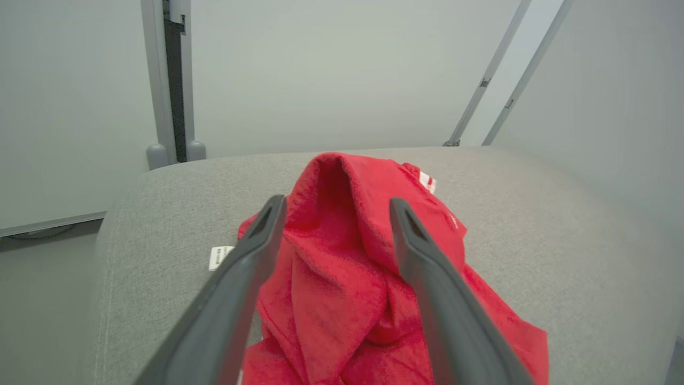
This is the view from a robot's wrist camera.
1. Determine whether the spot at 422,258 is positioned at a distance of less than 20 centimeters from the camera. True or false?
true
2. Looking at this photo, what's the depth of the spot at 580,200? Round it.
around 0.54 meters
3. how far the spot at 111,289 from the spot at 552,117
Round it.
around 1.13 meters
